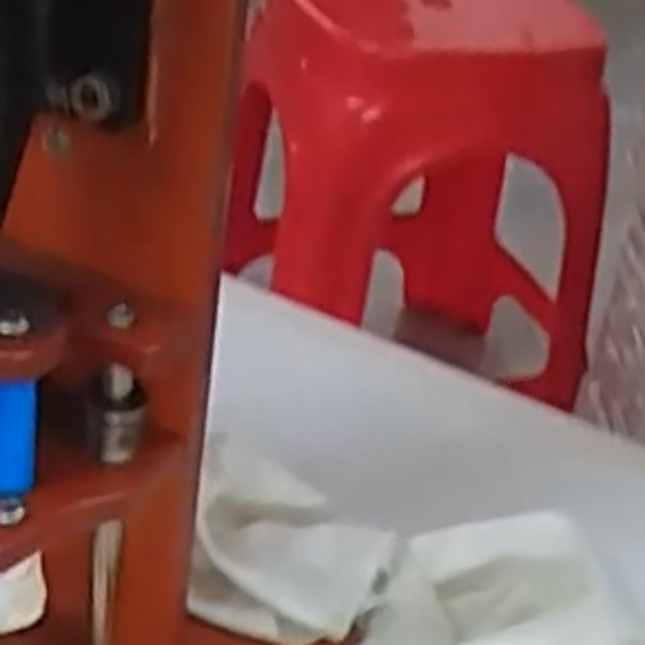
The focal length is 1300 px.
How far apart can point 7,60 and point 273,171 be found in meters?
1.169

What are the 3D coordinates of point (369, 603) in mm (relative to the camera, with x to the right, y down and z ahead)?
(14, 88, 404)

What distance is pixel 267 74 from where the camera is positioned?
1.251 metres

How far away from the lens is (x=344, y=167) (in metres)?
1.174

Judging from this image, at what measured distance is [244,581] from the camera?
15.52 inches

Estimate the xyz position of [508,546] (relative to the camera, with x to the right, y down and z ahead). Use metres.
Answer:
(0.062, 0.074, 0.430)

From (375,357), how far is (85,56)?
310 mm

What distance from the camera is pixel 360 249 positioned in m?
1.259

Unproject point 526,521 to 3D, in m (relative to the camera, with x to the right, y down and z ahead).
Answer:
(0.068, 0.066, 0.433)

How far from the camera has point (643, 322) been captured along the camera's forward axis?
94.5cm

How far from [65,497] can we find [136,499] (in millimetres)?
17

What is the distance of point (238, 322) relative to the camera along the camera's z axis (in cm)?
55.8

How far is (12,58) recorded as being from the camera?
25.4 centimetres

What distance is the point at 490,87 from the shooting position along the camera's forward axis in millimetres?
1084

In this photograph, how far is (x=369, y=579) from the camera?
40.7 cm

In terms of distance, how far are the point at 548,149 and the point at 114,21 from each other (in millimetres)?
969
